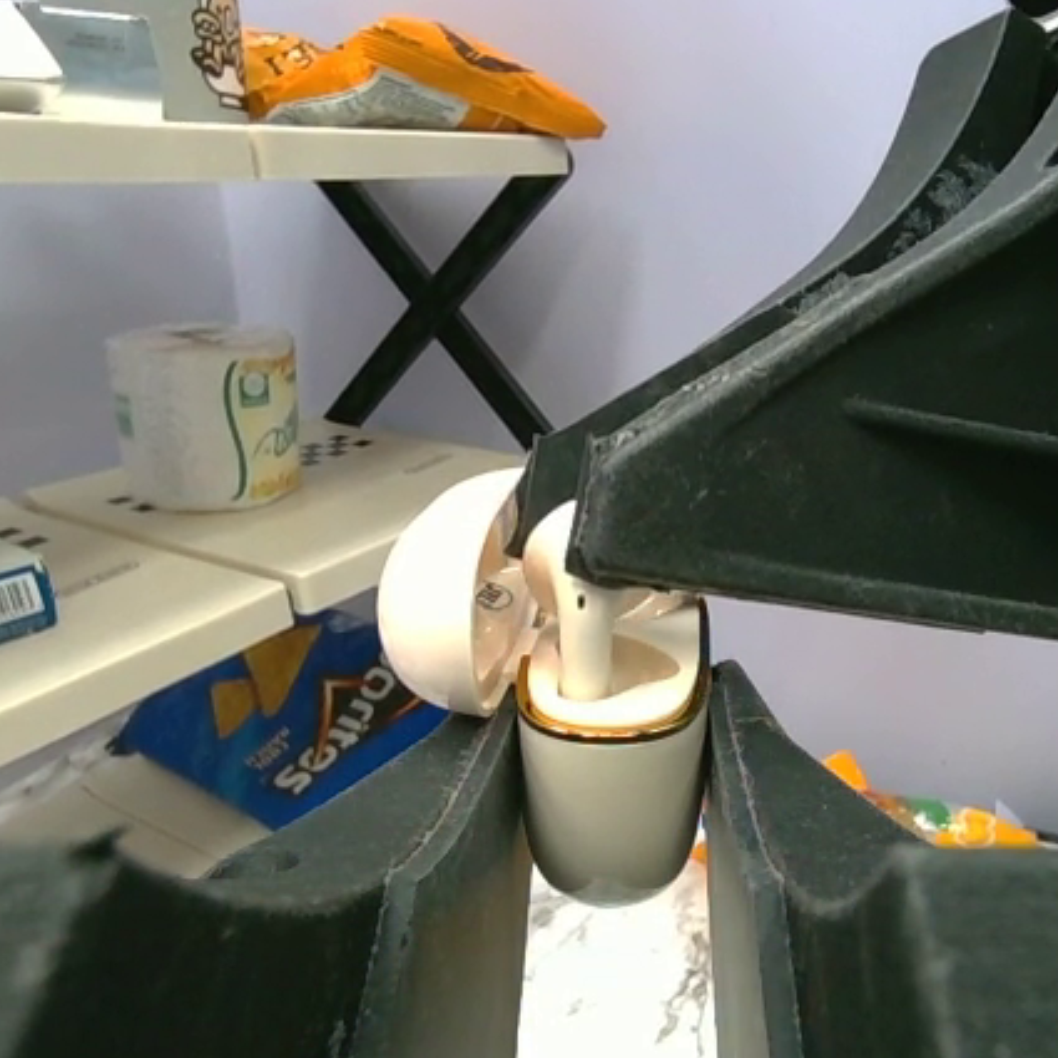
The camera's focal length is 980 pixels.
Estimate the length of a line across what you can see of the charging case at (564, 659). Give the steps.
True size ≈ 5.2 cm
Opposite edges: (443, 494), (694, 835)
Apparent size = sqrt((694 - 443)^2 + (835 - 494)^2) = 423 px
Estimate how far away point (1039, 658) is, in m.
0.68
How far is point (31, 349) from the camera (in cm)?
65.4
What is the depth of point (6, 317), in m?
0.64
